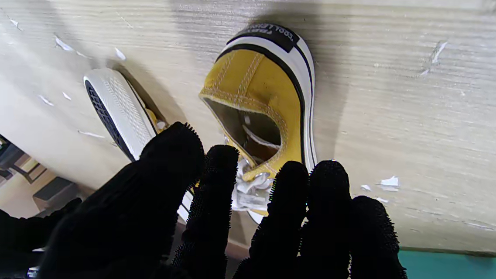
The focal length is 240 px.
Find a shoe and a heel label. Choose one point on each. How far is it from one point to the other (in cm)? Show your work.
Shoe: pixel (256, 94), depth ≈ 12.5 cm
Heel label: pixel (268, 31), depth ≈ 13.8 cm
Difference in the image plane ≈ 4.1 cm
Depth difference = 13.8 − 12.5 = 1.3 cm
Distance = √(difference in the image plane² + depth difference²) = √(4.1² + 1.3²) = 4.3 cm
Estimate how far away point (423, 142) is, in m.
0.177
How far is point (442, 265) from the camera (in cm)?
26.0
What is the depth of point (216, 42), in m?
0.180
